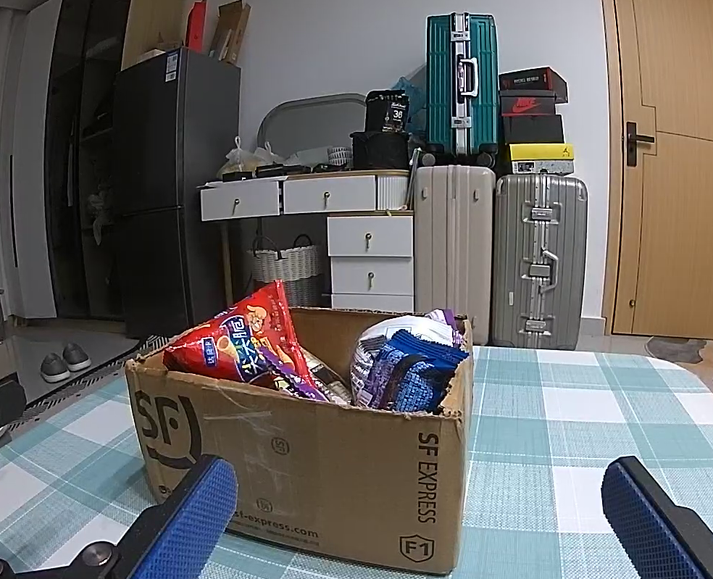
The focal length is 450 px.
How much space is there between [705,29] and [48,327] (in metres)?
4.153

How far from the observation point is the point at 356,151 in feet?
5.685

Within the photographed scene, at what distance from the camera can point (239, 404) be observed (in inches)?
8.10

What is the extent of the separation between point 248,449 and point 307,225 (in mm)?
2032

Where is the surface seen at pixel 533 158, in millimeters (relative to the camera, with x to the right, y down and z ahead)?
(662, -520, 1567)

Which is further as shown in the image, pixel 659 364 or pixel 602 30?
pixel 602 30

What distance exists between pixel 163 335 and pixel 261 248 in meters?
0.669

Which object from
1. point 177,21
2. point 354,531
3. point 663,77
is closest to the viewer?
point 354,531

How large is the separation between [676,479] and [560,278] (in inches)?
53.35

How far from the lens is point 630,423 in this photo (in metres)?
0.327

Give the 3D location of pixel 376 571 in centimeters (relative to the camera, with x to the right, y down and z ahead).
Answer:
(0.6, 14.9, 20.4)

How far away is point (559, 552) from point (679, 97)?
2260 millimetres

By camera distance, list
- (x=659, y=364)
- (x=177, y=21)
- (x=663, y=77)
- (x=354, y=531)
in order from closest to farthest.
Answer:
(x=354, y=531) → (x=659, y=364) → (x=663, y=77) → (x=177, y=21)

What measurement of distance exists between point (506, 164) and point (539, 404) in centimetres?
142.9

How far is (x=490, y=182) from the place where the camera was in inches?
60.49

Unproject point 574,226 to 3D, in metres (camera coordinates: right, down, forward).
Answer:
(0.763, -0.239, 1.435)

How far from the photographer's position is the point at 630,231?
5.895 feet

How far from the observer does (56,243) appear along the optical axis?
7.715 feet

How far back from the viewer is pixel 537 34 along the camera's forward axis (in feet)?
5.744

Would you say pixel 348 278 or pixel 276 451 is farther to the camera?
pixel 348 278

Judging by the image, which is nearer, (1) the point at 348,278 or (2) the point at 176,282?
(1) the point at 348,278

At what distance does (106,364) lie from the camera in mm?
1802

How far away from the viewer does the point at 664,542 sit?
0.059 meters
